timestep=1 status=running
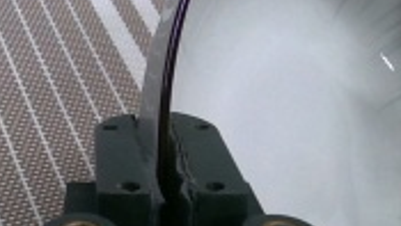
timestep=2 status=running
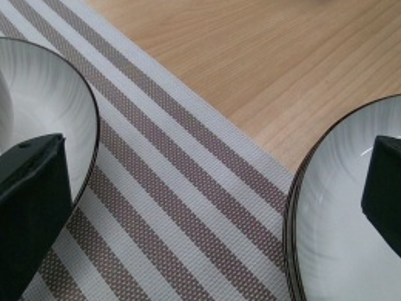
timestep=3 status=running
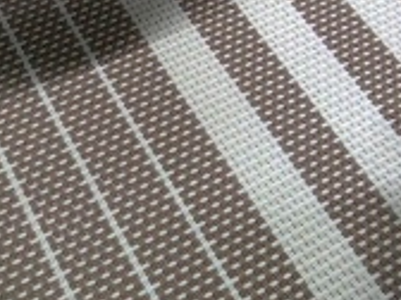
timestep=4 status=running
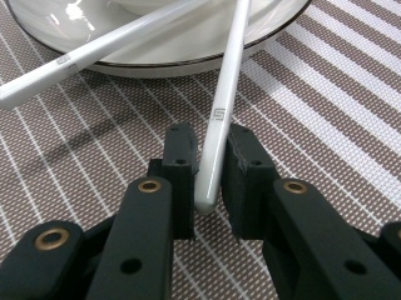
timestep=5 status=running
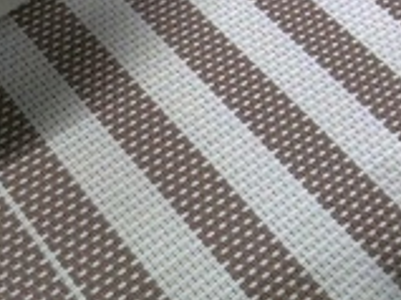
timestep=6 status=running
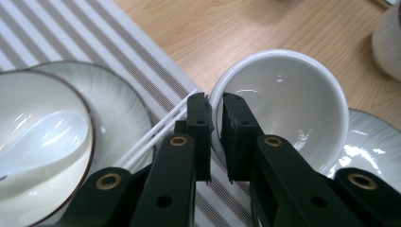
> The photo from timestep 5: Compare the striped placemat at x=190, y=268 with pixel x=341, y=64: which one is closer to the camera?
the striped placemat at x=190, y=268
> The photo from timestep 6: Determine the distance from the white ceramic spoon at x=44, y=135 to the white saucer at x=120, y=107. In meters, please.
0.070m
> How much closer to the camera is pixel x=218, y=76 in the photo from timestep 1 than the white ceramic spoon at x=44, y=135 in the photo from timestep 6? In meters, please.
0.028m
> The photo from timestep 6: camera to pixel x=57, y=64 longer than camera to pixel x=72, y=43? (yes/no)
no
